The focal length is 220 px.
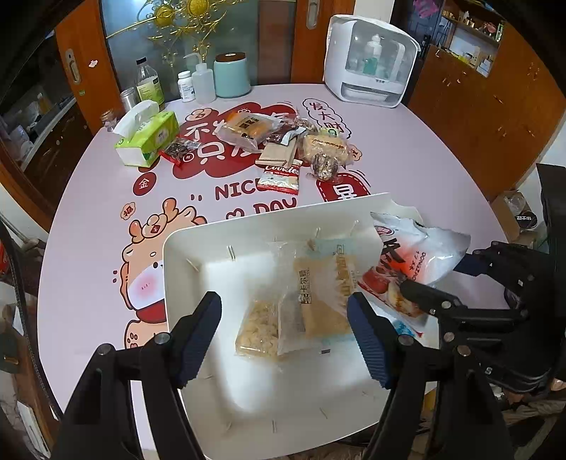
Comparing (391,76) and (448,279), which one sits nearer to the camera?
(448,279)

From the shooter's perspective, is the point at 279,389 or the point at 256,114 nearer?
the point at 279,389

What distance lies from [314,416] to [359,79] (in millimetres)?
754

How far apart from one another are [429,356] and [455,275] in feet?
1.165

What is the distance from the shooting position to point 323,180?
37.8 centimetres

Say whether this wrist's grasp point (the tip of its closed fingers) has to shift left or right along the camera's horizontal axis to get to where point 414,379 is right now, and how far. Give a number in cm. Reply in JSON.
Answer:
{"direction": "right", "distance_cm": 4.6}

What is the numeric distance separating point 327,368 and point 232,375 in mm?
118

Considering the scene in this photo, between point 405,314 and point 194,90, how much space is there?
70.2 centimetres

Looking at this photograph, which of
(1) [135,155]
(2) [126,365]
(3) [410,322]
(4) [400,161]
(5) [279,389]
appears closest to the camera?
(2) [126,365]

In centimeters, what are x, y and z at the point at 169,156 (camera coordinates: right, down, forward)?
(-23.7, -17.6, 39.2)

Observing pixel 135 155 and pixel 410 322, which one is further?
pixel 135 155

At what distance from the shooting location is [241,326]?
0.771 feet

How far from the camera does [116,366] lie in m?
0.059

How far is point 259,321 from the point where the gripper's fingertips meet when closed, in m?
0.121

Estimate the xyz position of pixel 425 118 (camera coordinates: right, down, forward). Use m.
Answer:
(1.481, -1.248, 1.604)

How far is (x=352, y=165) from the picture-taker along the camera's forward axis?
1.346 feet

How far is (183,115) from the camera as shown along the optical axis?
0.493m

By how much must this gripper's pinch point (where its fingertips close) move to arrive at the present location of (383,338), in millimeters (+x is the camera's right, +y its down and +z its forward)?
(43, 7, -54)

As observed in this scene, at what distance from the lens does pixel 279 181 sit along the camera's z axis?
359 millimetres

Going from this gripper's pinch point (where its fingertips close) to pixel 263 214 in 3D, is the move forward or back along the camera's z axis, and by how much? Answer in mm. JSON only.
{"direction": "forward", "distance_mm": 109}

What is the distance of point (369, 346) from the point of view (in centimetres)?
8.4

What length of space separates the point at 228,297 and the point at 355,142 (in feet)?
1.410

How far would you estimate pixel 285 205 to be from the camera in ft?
1.154

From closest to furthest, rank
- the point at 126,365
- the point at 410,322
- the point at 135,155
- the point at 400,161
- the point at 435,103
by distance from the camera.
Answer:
the point at 126,365 → the point at 410,322 → the point at 135,155 → the point at 400,161 → the point at 435,103

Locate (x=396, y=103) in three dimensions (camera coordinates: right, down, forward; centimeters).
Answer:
(40.0, -47.1, 56.7)

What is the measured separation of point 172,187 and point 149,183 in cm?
6.3

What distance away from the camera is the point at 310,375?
0.751 ft
